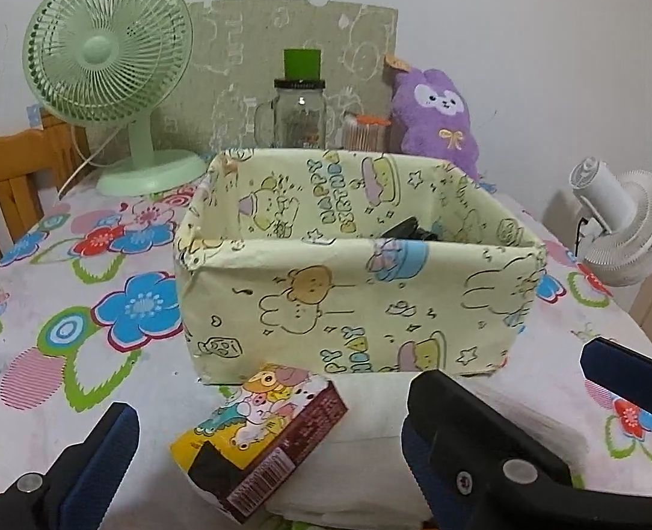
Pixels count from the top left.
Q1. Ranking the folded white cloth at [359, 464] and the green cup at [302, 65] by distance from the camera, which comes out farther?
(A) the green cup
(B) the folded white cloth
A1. (A)

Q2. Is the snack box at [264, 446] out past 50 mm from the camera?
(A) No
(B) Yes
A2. (B)

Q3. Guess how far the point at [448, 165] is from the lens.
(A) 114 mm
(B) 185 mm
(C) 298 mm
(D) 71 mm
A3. (C)

